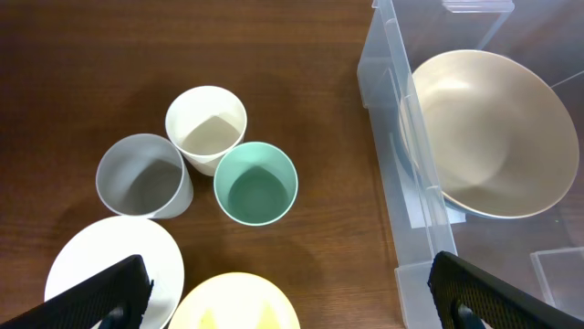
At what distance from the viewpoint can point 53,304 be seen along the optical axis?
63 mm

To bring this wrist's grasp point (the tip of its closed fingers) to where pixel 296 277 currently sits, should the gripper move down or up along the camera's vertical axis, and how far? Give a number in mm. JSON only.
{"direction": "down", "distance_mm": 89}

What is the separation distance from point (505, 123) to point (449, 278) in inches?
15.16

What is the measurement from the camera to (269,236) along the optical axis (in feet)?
1.106

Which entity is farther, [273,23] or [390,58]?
[273,23]

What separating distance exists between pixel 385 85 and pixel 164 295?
0.309 meters

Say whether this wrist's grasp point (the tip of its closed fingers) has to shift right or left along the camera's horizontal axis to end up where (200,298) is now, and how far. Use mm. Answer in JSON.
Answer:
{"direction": "left", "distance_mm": 84}

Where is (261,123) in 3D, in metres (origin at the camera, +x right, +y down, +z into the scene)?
(-0.040, -0.053, 0.382)

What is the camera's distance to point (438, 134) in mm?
379

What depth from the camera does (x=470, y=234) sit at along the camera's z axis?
35.5cm

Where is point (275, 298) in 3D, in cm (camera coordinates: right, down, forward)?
(-1.6, 12.4, 27.6)

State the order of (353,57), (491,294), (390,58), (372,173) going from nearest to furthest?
(491,294), (390,58), (372,173), (353,57)

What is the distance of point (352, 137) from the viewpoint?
0.386 metres

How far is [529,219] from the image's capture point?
1.207ft

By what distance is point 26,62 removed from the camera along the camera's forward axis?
1.255ft

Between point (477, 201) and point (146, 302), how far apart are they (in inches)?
14.26

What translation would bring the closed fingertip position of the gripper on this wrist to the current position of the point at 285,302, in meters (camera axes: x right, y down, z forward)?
(-0.006, 0.093, 0.178)

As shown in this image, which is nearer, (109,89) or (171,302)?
(171,302)

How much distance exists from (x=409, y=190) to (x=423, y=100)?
0.444 ft

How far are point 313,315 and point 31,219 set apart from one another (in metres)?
0.324

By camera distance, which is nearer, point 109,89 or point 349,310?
point 349,310

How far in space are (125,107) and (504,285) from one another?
415 millimetres

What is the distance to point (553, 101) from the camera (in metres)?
0.340

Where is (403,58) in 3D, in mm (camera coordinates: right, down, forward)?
(98, -94, 260)

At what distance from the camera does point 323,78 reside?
16.27 inches

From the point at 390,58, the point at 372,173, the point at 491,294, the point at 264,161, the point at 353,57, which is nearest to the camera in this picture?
the point at 491,294

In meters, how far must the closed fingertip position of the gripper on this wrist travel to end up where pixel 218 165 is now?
0.188
